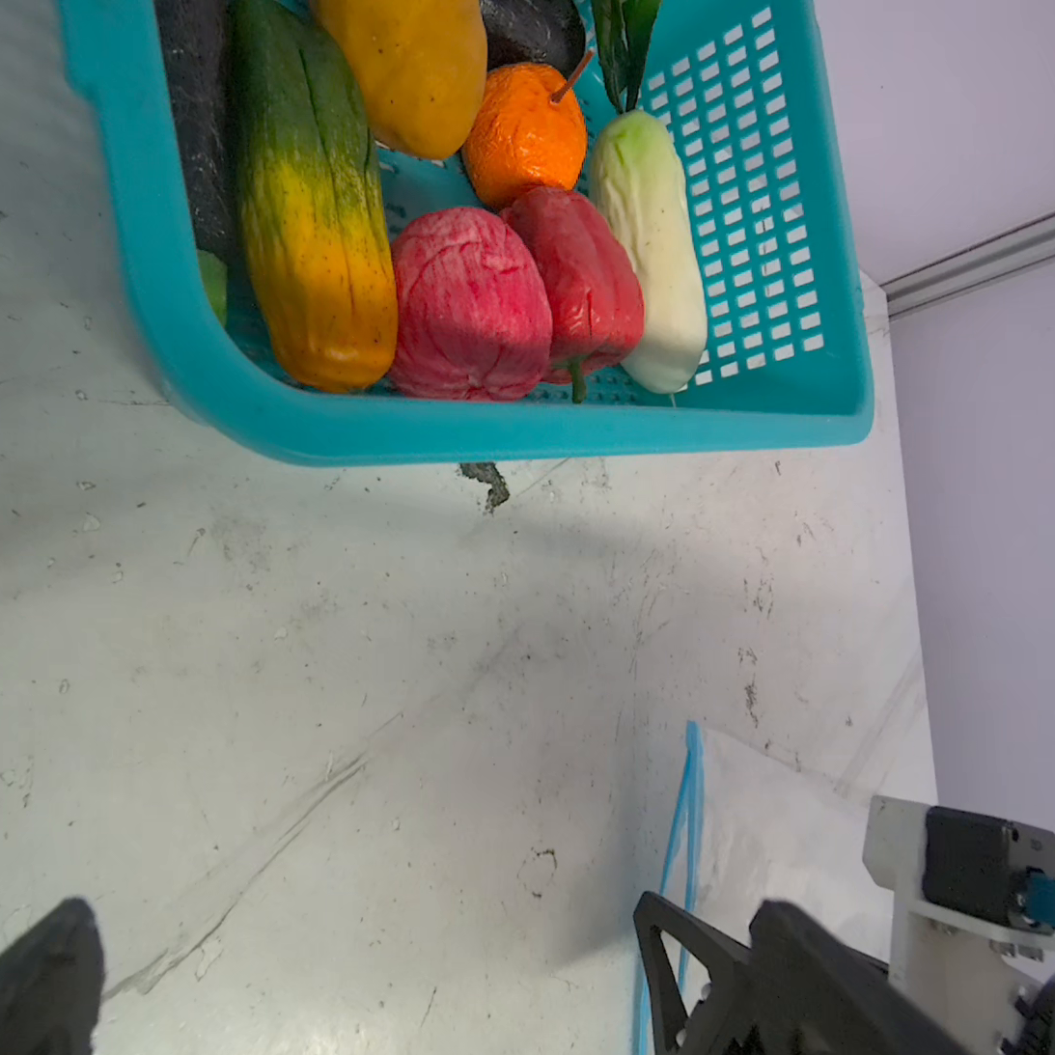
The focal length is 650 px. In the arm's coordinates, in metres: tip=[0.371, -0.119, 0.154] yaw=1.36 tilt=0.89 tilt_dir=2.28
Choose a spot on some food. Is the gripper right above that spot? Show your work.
Food: pixel (312, 214)
Spot straight below the gripper: (161, 823)
Error right in the picture: about 0.017 m
Error up in the picture: about 0.171 m
Picture right, in the arm's axes = (cos(yaw), sin(yaw)) = (cos(1.36), sin(1.36)) = (0.209, 0.978)
Picture up, in the arm's axes = (-sin(yaw), cos(yaw)) = (-0.978, 0.209)
Move = error right * picture right + error up * picture up = 0.017 * (0.209, 0.978) + 0.171 * (-0.978, 0.209) = (-0.164, 0.052) m
New position = tip + move = (0.371, -0.119) + (-0.164, 0.052) = (0.207, -0.067) m
Distance to move = sqrt((-0.164)^2 + 0.052^2) = 0.172 m
Lined up (within 0.02 m)? 0.172 >= 0.02, so no
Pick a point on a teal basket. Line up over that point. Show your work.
Teal basket: pixel (736, 94)
Spot straight below the gripper: (161, 823)
Error right in the picture: about 0.243 m
Error up in the picture: about 0.329 m
Picture right, in the arm's axes = (cos(yaw), sin(yaw)) = (cos(1.36), sin(1.36)) = (0.209, 0.978)
Picture up, in the arm's axes = (-sin(yaw), cos(yaw)) = (-0.978, 0.209)
Move = error right * picture right + error up * picture up = 0.243 * (0.209, 0.978) + 0.329 * (-0.978, 0.209) = (-0.271, 0.306) m
New position = tip + move = (0.371, -0.119) + (-0.271, 0.306) = (0.100, 0.187) m
Distance to move = sqrt((-0.271)^2 + 0.306^2) = 0.409 m
Already lined up (within 0.02 m)? 0.409 >= 0.02, so no
